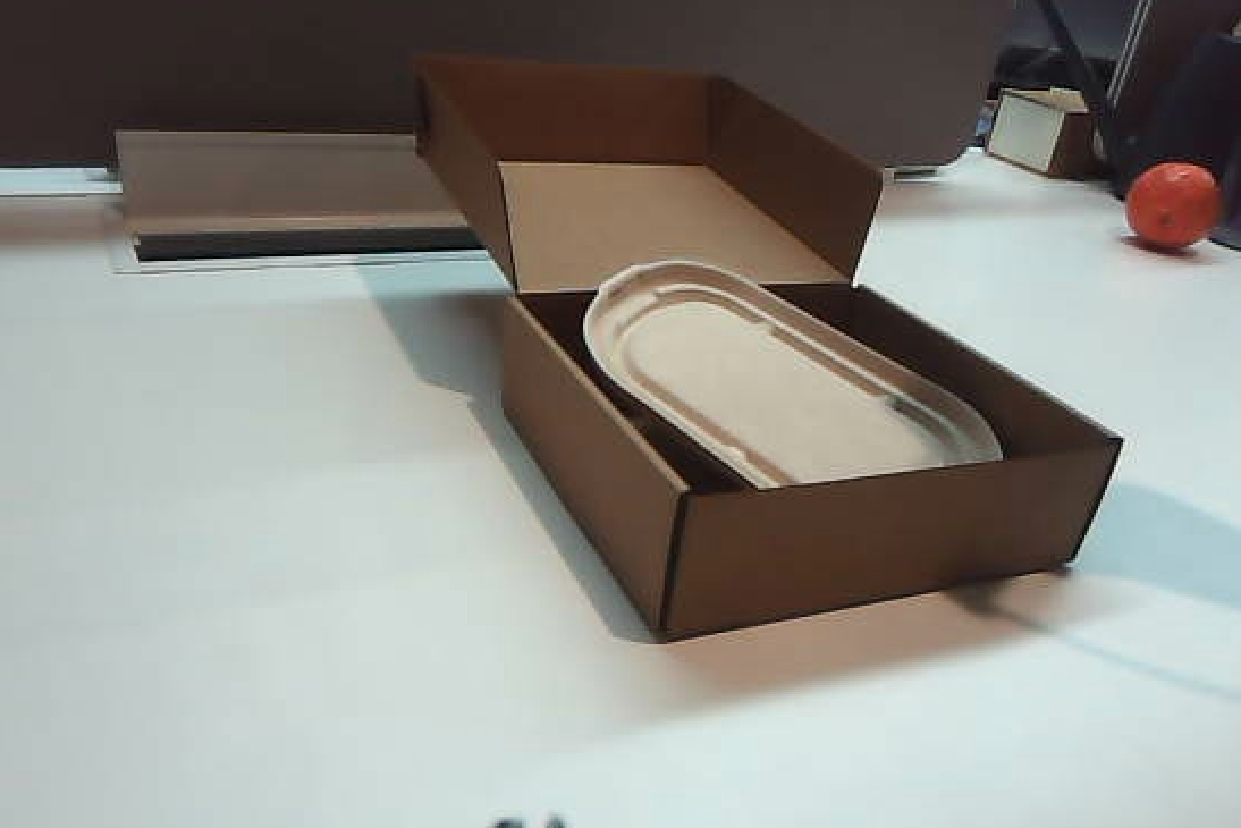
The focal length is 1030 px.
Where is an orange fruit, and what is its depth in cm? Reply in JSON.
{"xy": [1174, 200], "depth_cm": 91.7}
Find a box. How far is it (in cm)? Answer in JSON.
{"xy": [584, 171], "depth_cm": 64.7}
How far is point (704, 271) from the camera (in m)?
0.519
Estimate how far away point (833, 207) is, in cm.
57.9
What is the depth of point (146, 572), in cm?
37.2
